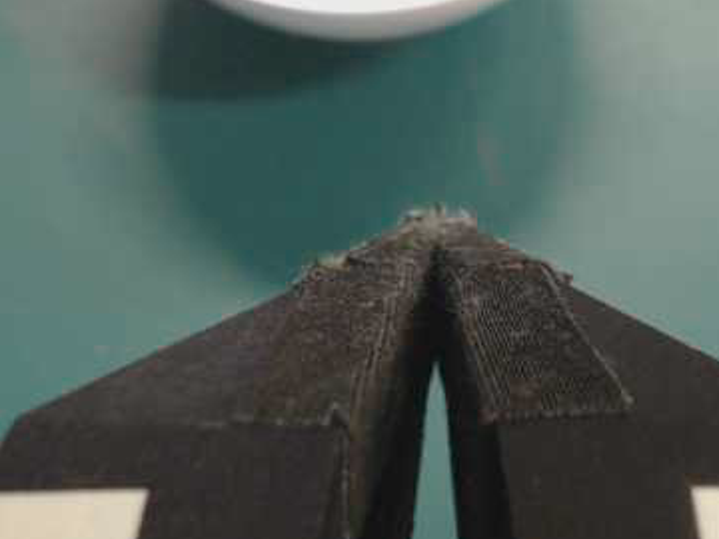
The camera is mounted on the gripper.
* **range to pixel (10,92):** 28.4 centimeters.
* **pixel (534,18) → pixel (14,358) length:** 13.7 centimeters.
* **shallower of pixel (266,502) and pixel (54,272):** Pixel (266,502).
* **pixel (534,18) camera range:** 29.2 centimeters.
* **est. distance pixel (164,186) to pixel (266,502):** 20.4 centimeters.
